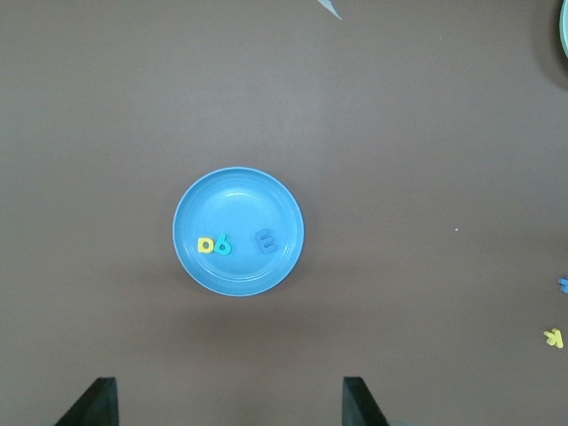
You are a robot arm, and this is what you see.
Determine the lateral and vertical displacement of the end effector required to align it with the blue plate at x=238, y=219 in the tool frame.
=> 1.7 cm to the left, 5.8 cm up.
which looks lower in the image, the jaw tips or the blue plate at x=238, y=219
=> The jaw tips.
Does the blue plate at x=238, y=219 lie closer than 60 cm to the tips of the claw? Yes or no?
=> Yes.
